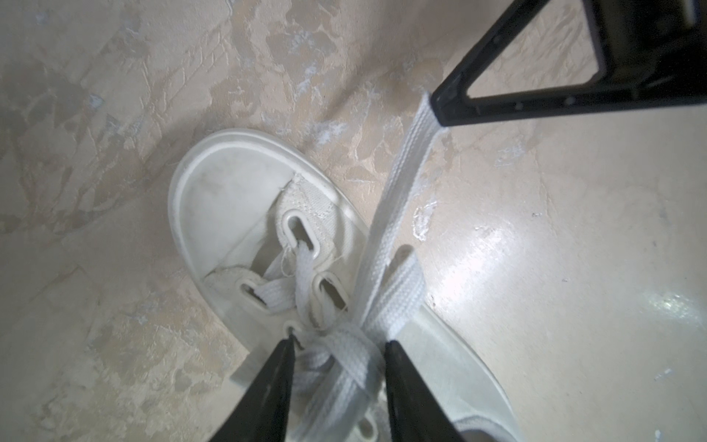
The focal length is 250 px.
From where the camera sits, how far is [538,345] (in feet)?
0.62

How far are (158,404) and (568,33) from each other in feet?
1.24

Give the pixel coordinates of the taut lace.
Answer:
[397,199]

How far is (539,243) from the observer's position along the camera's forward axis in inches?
7.23

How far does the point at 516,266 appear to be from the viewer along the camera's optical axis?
184mm

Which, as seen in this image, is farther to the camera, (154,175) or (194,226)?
(154,175)

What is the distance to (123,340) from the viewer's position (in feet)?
0.55

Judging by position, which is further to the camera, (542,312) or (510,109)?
(542,312)

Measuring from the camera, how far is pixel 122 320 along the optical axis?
166 millimetres

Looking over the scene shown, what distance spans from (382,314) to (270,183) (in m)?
0.07

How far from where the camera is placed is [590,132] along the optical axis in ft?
0.59

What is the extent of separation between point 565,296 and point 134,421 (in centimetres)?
32.4

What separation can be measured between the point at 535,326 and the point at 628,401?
0.334 feet

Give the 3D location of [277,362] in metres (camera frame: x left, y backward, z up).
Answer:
(0.020, -0.079, -0.045)

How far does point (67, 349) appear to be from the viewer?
0.17 metres

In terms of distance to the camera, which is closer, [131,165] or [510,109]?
[510,109]

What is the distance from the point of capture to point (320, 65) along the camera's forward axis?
0.16 m

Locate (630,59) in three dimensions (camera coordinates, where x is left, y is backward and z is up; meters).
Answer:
(-0.094, -0.080, 0.046)
